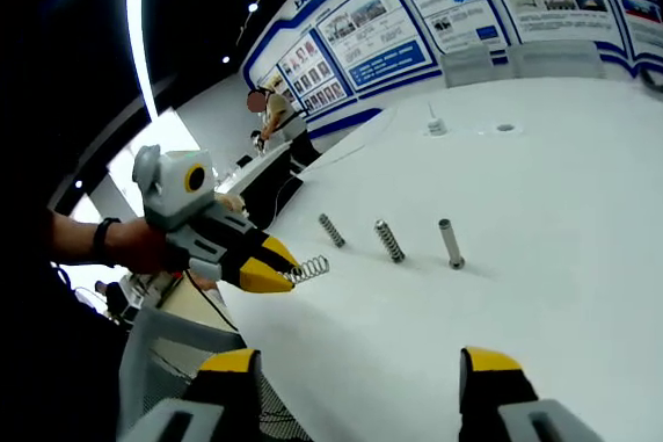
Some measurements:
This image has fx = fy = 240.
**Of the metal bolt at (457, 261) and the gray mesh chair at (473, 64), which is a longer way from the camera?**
gray mesh chair

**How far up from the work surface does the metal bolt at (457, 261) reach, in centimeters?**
5.6

